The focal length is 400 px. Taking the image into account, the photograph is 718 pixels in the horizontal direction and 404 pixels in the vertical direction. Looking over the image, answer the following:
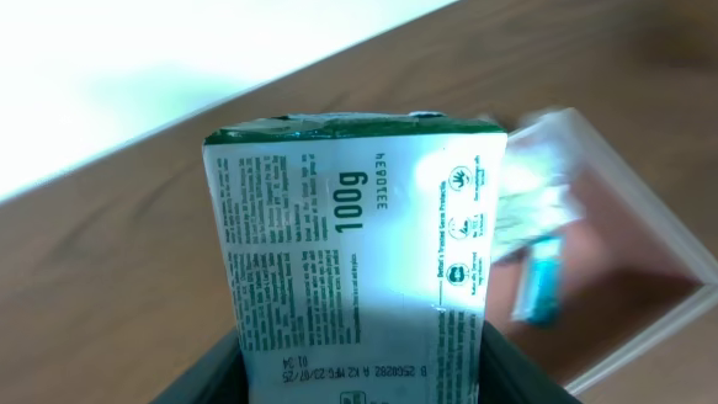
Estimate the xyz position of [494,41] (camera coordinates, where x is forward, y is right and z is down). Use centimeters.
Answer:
(54.0, 18.2, -21.7)

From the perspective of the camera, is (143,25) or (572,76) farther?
(572,76)

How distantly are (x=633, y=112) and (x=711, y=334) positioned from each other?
257 mm

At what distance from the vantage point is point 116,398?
36.8 cm

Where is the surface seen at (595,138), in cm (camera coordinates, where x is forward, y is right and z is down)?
(47.3, 27.9, -7.5)

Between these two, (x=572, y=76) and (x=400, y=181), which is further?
(x=572, y=76)

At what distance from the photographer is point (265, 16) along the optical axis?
0.43m

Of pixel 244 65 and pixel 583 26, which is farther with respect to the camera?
pixel 583 26

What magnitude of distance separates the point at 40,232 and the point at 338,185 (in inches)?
20.34

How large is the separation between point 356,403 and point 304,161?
0.05 m

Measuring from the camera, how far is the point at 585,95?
499mm

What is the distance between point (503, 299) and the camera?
0.40 metres

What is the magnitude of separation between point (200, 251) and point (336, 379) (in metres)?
0.39

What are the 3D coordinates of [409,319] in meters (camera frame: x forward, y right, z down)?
(0.074, 0.009, 0.022)

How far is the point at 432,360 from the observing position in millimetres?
76

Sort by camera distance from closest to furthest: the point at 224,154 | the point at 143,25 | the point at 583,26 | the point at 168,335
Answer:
the point at 224,154
the point at 143,25
the point at 168,335
the point at 583,26

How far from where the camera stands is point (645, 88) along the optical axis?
501 millimetres

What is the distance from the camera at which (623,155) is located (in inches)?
18.20

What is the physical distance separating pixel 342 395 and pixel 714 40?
0.70 meters

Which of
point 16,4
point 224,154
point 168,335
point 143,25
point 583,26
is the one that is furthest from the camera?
point 583,26

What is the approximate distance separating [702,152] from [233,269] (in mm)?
576

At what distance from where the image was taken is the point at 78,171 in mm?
469

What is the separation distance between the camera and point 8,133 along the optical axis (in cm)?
38.2
